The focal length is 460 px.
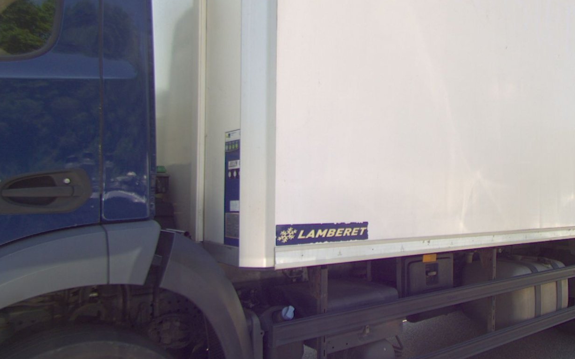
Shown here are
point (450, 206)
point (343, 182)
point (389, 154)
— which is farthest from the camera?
point (450, 206)

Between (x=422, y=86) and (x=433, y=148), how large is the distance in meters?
0.37

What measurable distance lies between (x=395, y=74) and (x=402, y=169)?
53cm

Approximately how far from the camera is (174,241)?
2.75m

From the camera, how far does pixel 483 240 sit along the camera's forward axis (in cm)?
295

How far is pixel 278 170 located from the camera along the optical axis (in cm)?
221

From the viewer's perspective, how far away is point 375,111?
2.54m

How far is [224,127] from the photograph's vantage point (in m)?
2.54

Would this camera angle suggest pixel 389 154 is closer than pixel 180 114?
No

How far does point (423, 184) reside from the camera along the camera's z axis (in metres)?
2.73

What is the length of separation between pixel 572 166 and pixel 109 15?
369 cm

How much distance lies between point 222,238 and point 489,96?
6.72 feet

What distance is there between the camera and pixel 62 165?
1.82 m

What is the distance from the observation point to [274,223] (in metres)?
2.20

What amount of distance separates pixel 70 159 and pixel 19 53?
471mm

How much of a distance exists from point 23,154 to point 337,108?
4.54 ft

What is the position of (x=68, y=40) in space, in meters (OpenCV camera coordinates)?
(-0.89, -0.55, 2.07)

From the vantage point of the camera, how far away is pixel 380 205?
8.34ft

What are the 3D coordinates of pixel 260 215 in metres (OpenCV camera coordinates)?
(-0.12, 0.17, 2.25)

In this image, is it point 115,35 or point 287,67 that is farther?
point 287,67

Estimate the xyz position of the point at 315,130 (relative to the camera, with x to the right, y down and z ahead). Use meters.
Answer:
(0.15, -0.23, 2.33)

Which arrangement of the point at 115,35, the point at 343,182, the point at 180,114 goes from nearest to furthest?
the point at 115,35, the point at 180,114, the point at 343,182

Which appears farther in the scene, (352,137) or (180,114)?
(352,137)
